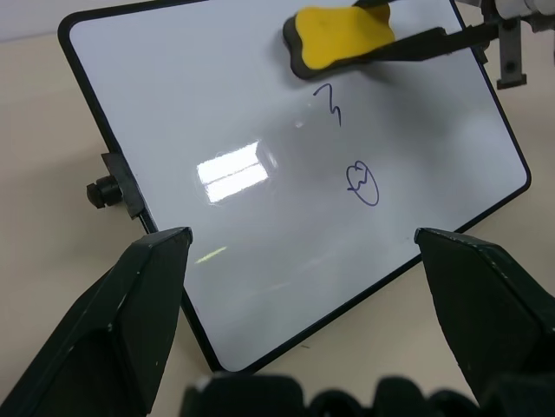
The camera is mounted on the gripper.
### Measure how far the circled squiggle at (363, 182) and the spot at (237, 126) are from each other. In centimetres, please.
8.5 cm

### which is deeper the spot at (102, 56) or the circled squiggle at (363, 182)
the circled squiggle at (363, 182)

### Guess how far the spot at (237, 126) is from the lens. In centimetres, please.
18.8 cm

